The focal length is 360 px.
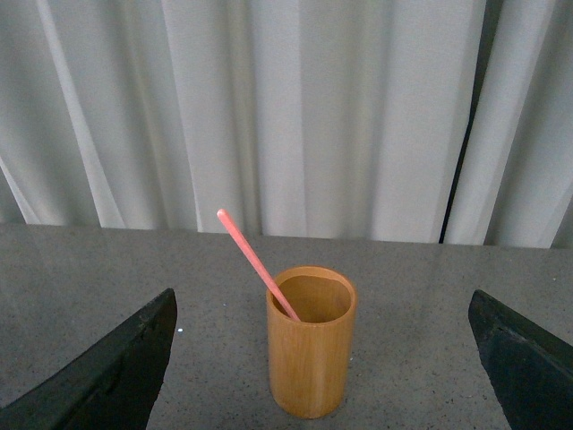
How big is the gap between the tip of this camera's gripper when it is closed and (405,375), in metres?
0.353

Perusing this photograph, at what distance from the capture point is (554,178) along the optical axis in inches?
21.18

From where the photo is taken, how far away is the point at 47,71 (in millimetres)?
562

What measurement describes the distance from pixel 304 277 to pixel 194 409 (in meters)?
0.179

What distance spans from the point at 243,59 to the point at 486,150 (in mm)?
392

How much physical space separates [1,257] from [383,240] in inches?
26.59

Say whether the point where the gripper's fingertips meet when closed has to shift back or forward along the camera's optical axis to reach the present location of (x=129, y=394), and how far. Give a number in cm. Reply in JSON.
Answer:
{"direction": "back", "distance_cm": 2.5}

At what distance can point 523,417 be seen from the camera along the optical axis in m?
0.080

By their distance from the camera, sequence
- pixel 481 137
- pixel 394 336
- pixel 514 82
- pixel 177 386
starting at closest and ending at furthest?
pixel 177 386 < pixel 394 336 < pixel 514 82 < pixel 481 137

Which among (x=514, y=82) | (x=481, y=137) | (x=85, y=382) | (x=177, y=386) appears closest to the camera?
(x=85, y=382)

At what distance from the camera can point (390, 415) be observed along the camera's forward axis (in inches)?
14.00

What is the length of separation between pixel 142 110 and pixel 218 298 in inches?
13.46

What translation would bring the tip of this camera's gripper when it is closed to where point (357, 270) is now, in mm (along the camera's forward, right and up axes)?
(462, 103, -58)

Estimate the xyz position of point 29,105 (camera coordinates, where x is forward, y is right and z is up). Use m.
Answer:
(0.594, -0.434, 0.193)

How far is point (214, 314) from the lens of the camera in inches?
18.96

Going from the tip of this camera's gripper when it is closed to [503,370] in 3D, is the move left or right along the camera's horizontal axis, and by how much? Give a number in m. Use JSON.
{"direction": "right", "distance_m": 0.044}

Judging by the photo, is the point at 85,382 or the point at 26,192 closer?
the point at 85,382

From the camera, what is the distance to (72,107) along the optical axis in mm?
548

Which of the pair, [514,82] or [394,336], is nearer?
[394,336]

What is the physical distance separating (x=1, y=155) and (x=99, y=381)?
733 mm

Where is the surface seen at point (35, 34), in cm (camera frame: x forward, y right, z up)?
(53.2, -37.9, 27.9)

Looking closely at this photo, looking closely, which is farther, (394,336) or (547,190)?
(547,190)

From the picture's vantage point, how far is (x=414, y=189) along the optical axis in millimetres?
581

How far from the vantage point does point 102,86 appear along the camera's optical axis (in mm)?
534

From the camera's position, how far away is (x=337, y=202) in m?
0.624

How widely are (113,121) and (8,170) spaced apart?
0.800 ft

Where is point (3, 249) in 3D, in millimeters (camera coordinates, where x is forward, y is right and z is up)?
(640, -515, -54)
